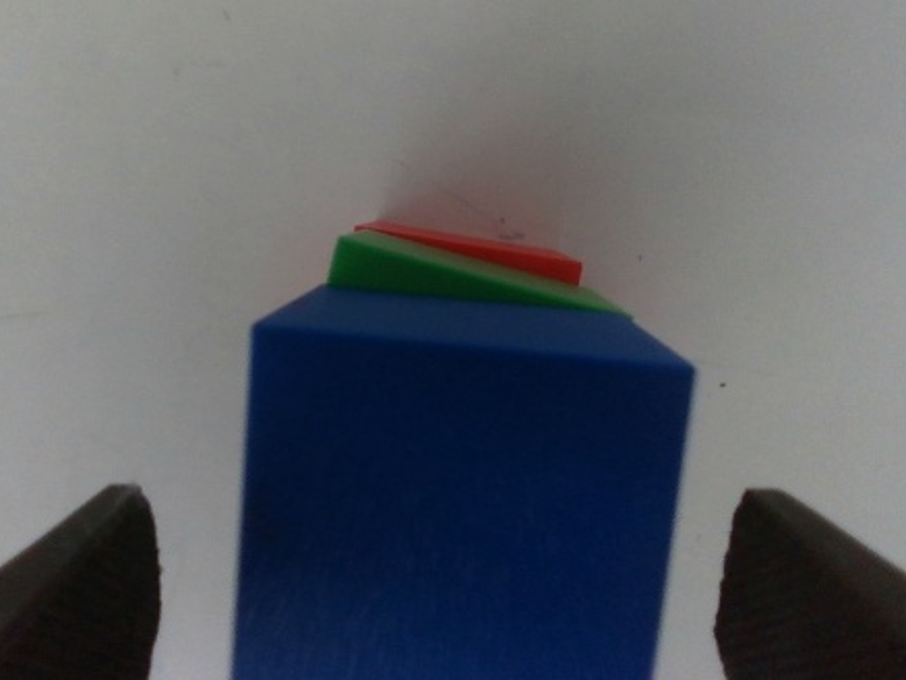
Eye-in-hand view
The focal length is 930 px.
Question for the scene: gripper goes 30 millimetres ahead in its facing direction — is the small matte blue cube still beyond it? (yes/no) No
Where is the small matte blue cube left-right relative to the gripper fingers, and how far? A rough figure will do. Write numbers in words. Six millimetres to the right
